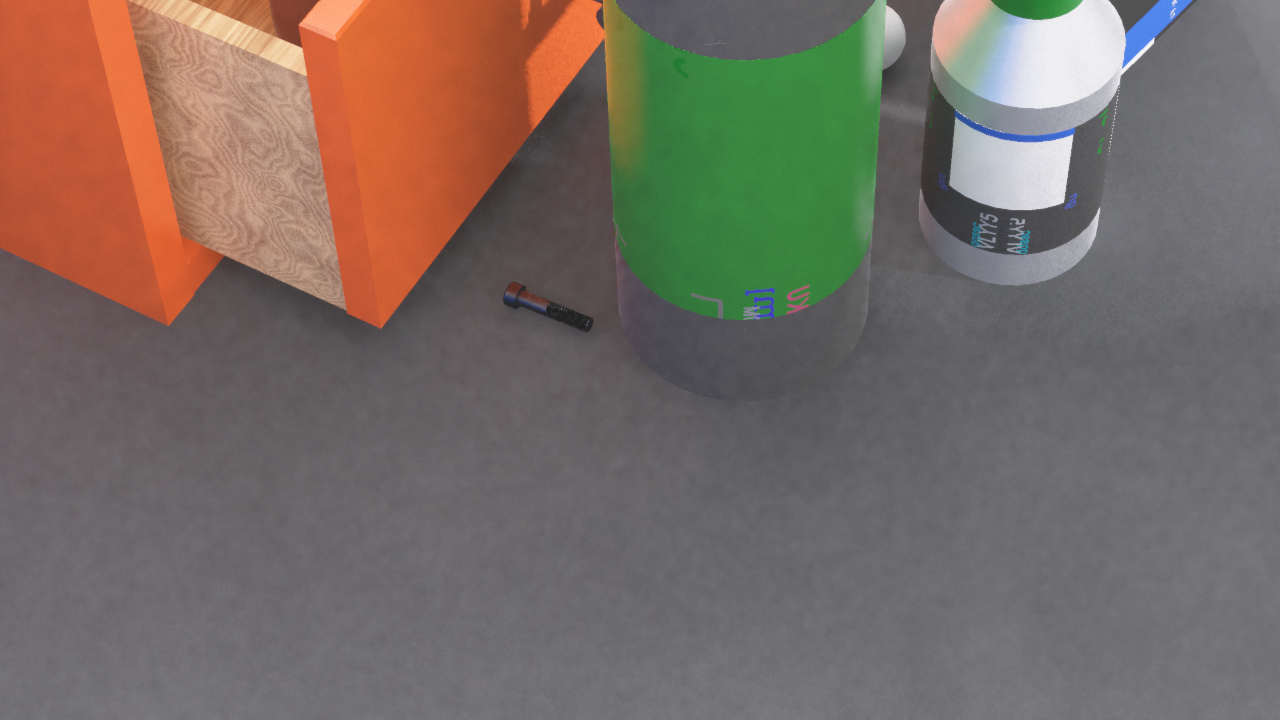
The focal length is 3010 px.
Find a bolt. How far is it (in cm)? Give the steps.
Pixel: (545, 307)
Endpoints: (505, 291), (591, 325)
Apparent span = sqrt((591 - 505)^2 + (325 - 291)^2) = 92 px
Real span ≈ 2.9 cm
Depth = focal length * real span / apparent span = 3010 * 2.9 / 92 = 94.9 cm
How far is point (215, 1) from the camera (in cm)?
97.2
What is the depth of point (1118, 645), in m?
0.840
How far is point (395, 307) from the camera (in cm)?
89.6
